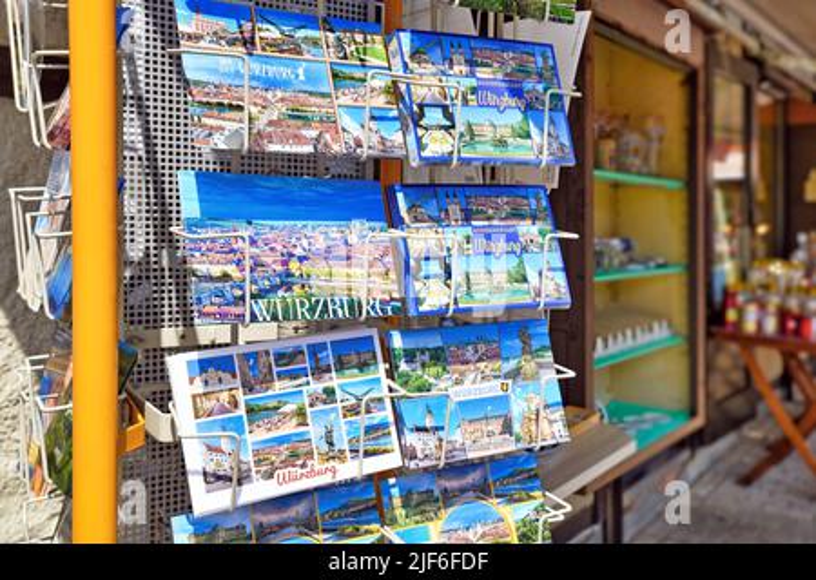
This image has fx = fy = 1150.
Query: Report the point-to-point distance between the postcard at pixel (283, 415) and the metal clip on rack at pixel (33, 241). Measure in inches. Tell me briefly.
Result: That's roughly 9.2 inches.
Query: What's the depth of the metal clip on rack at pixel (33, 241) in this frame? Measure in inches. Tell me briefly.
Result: Depth: 33.6 inches.
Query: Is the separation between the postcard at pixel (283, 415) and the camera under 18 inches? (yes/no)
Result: No.
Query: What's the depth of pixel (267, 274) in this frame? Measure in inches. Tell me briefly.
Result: Roughly 31.1 inches from the viewpoint.
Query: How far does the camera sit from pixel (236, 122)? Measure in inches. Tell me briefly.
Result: About 30.9 inches from the camera.
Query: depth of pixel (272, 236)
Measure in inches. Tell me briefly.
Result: Its depth is about 31.5 inches.
